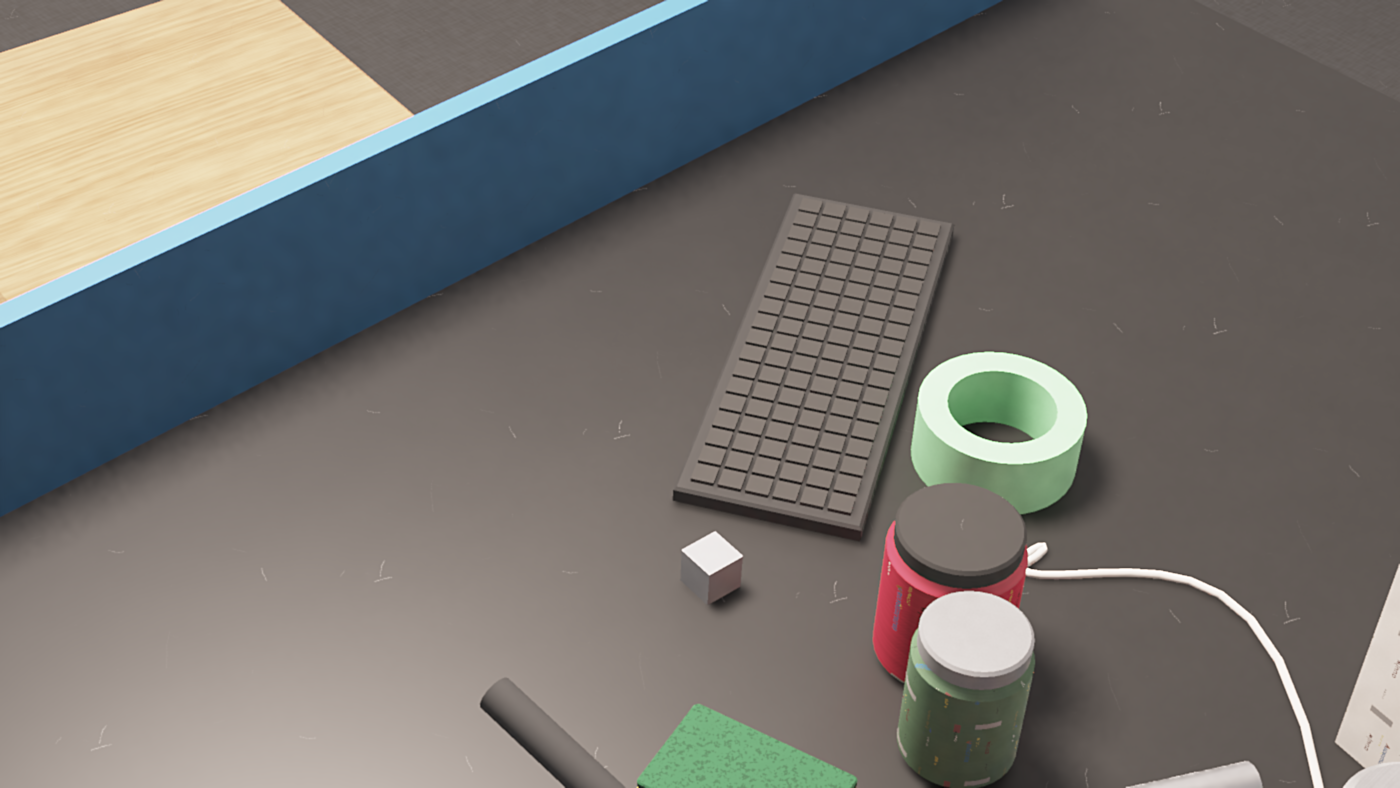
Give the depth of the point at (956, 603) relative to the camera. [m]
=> 1.27 meters
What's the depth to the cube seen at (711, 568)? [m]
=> 1.39 meters
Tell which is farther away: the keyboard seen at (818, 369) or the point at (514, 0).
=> the point at (514, 0)
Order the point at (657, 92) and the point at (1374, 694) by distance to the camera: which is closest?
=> the point at (1374, 694)
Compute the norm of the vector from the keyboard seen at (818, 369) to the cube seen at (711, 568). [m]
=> 0.23 meters
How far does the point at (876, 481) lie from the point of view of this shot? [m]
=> 1.48 meters
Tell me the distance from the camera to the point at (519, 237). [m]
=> 1.67 meters
